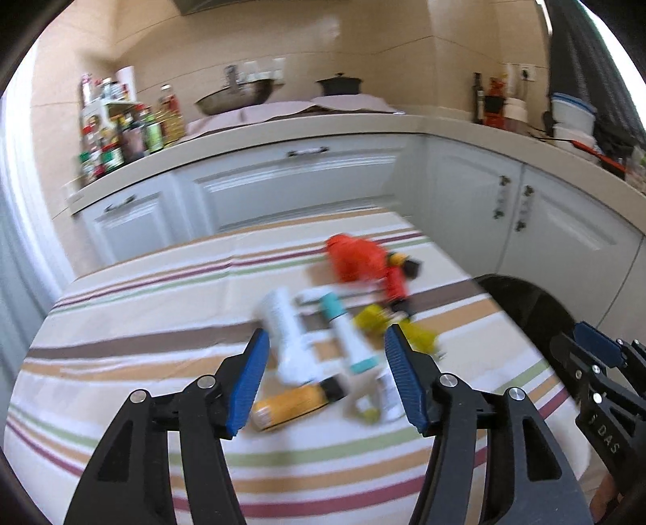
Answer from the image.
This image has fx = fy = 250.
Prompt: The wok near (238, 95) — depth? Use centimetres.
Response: about 63.9 cm

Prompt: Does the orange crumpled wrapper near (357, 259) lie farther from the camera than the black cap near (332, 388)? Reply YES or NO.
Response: YES

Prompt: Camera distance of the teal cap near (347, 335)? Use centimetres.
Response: about 21.7 cm

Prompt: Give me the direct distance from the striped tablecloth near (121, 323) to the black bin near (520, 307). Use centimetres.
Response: about 65.8 cm

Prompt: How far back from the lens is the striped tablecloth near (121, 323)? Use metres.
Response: about 0.247 m

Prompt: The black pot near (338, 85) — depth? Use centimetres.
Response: about 76.9 cm

